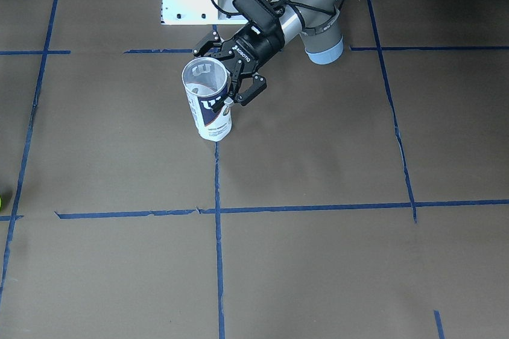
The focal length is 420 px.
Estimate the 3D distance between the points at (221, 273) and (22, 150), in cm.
48.9
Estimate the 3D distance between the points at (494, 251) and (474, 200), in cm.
10.8
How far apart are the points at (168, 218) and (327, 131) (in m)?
0.390
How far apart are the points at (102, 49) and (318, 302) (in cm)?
73.4
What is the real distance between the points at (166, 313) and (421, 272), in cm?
49.0
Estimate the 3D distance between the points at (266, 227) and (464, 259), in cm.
39.2
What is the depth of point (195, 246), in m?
0.806
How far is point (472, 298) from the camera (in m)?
0.783
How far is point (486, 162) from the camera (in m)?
0.910
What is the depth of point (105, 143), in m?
0.883
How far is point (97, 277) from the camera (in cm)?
77.5
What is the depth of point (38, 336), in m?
0.728
